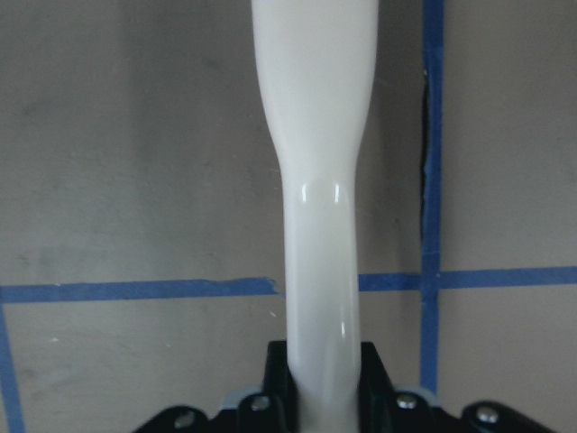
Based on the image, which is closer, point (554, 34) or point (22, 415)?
point (554, 34)

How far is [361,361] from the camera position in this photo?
0.14m

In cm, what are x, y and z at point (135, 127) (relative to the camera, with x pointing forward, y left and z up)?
(20.9, 7.9, 4.3)

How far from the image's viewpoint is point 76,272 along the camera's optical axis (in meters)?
0.22

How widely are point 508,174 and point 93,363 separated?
0.809ft

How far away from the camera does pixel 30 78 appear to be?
20.5cm

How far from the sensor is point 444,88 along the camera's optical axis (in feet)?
0.67

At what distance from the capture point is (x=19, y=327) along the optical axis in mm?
229

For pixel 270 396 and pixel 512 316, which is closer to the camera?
pixel 270 396

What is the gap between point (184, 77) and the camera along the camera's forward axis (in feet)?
0.67

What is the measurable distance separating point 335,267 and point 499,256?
13.6 cm

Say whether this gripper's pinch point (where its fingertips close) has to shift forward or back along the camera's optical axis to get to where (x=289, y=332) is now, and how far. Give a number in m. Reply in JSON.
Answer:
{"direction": "back", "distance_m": 0.030}

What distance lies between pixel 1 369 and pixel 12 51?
0.566 ft

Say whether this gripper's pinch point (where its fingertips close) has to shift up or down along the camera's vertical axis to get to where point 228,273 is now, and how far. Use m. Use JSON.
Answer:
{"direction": "up", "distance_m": 0.028}

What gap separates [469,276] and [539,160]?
70 millimetres

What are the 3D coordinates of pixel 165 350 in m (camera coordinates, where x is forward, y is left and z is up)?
(0.232, 0.071, -0.076)

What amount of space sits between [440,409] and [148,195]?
166mm

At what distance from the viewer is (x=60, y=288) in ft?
0.74

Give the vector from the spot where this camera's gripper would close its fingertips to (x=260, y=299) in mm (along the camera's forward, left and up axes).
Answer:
(67, 29, 14)

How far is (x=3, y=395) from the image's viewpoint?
23.7 cm

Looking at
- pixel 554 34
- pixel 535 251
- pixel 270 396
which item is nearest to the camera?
pixel 270 396

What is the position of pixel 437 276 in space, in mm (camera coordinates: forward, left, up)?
(224, -77, -34)

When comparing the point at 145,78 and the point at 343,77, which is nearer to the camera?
the point at 343,77

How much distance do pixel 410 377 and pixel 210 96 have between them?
0.19 metres

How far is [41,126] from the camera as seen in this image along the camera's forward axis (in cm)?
20.9

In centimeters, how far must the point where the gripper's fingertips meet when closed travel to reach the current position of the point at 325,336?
4.1

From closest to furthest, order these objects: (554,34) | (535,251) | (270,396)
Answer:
(270,396), (554,34), (535,251)
